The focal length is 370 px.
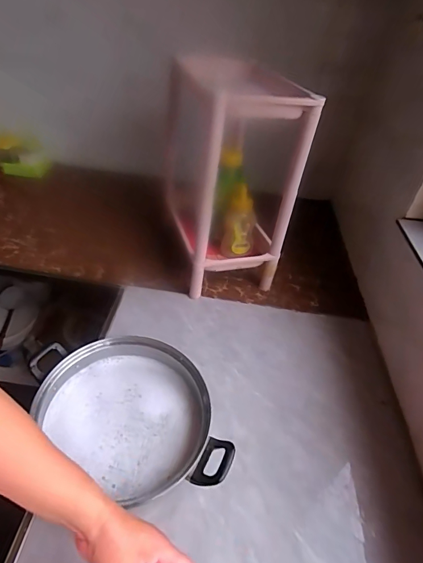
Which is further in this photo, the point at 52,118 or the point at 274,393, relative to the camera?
the point at 52,118

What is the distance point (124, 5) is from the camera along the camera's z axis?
943 millimetres

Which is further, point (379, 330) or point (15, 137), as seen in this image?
point (15, 137)

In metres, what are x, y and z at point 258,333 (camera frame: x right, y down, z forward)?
(0.105, 0.114, 0.841)

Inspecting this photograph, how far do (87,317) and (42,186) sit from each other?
1.715 ft

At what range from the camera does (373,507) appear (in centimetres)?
61.3

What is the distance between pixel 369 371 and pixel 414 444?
15.4cm

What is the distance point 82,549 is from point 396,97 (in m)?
1.320

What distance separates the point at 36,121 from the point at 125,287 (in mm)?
779

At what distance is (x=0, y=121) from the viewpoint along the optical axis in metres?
1.251

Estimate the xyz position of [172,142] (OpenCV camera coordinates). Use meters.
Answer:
(-0.119, -0.425, 1.082)

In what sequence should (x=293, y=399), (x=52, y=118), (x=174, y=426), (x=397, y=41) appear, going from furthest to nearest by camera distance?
(x=52, y=118)
(x=397, y=41)
(x=293, y=399)
(x=174, y=426)

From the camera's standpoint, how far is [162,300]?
2.891 feet

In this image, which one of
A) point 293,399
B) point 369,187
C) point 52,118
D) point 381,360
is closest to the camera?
point 293,399

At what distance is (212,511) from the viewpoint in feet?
1.885

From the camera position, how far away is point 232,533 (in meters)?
0.561

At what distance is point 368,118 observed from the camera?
124.7cm

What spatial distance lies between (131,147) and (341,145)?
30.94 inches

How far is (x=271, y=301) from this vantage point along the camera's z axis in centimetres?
94.0

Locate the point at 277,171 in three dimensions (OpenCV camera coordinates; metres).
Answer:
(0.213, -0.360, 1.173)

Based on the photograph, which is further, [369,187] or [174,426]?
[369,187]

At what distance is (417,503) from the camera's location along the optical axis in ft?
2.024

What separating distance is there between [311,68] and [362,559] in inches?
54.33
